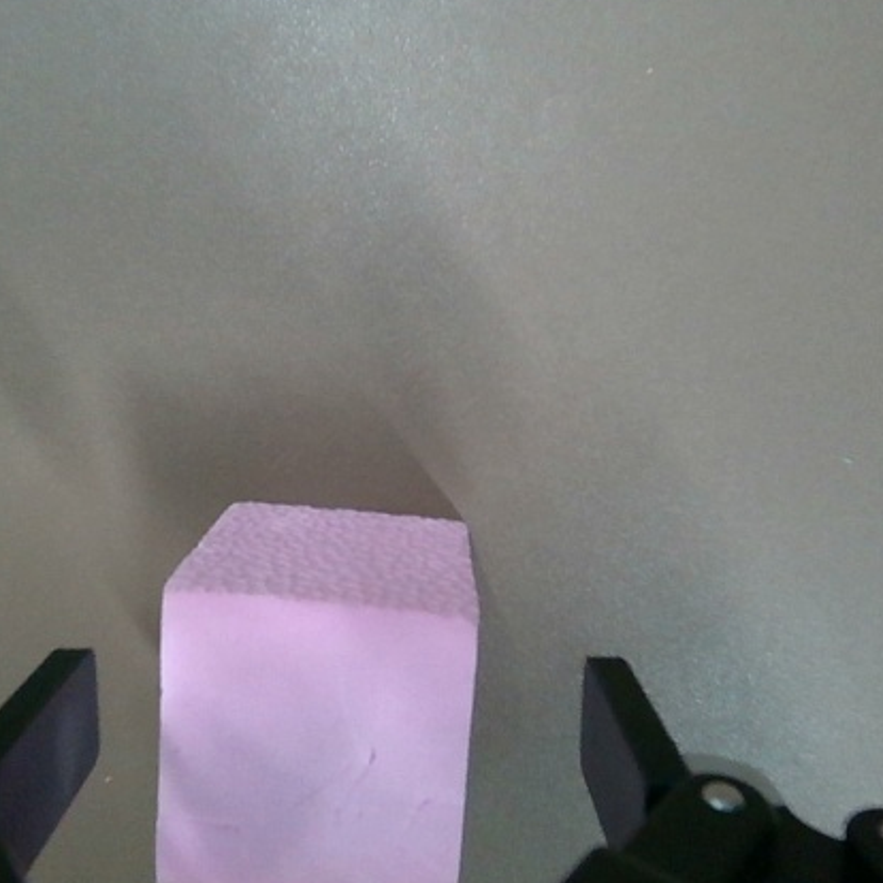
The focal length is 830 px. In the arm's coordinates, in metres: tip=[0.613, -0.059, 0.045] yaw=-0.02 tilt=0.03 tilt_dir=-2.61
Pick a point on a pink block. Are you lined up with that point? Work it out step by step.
Pink block: at (316, 660)
Spot straight below the gripper: (340, 699)
Error right in the picture ≈ -0.004 m
Error up in the picture ≈ 0.012 m
Picture right, in the arm's axes = (cos(yaw), sin(yaw)) = (cos(-0.02), sin(-0.02)) = (1.000, -0.020)
Picture up, in the arm's axes = (-sin(yaw), cos(yaw)) = (0.020, 1.000)
Move = error right · picture right + error up · picture up = -0.004 · (1.000, -0.020) + 0.012 · (0.020, 1.000) = (-0.004, 0.012) m
Target = tip + move = (0.613, -0.059) + (-0.004, 0.012) = (0.609, -0.047) m
Distance to move = √((-0.004)² + 0.012²) = 0.013 m
Lined up (within 0.02 m)? 0.013 < 0.02, so yes
